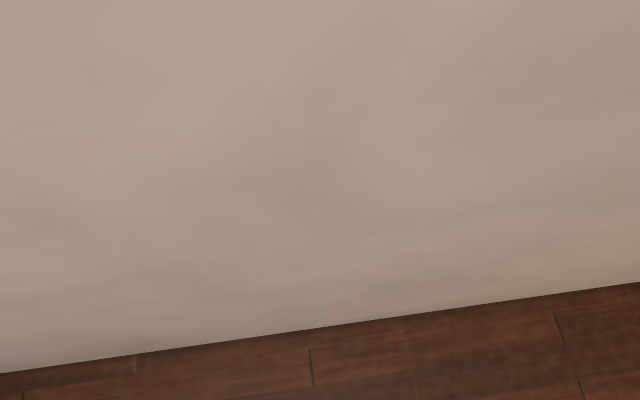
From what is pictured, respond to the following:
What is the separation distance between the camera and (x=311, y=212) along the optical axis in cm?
61.1

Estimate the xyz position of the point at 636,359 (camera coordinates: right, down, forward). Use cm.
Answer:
(124.0, 62.5, 171.4)

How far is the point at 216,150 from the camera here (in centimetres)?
42.9

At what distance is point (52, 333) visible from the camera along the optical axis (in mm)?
1072

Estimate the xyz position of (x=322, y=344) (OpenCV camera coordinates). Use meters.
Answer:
(0.009, 0.546, 1.652)

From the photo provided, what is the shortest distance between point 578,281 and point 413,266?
0.947m

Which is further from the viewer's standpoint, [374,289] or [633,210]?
[374,289]

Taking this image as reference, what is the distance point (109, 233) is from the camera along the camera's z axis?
57.3 cm

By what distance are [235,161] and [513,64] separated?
276 millimetres

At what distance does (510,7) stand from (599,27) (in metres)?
0.092

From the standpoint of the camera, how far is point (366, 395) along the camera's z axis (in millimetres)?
1590

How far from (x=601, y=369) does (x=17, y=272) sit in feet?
6.341

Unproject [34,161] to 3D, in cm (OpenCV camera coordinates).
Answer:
(-26.1, -3.5, 40.0)

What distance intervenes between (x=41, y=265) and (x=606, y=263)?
4.786 feet

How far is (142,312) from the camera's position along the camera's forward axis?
3.316ft

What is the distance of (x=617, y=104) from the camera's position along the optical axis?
463 millimetres

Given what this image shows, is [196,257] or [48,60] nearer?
[48,60]

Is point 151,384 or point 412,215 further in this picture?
point 151,384

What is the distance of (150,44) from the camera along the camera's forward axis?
0.296m

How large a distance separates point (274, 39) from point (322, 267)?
63.0cm

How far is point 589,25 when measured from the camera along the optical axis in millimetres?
344

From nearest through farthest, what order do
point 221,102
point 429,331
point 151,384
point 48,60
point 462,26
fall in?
point 48,60
point 462,26
point 221,102
point 151,384
point 429,331

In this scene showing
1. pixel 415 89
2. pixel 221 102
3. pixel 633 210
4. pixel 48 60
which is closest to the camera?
pixel 48 60
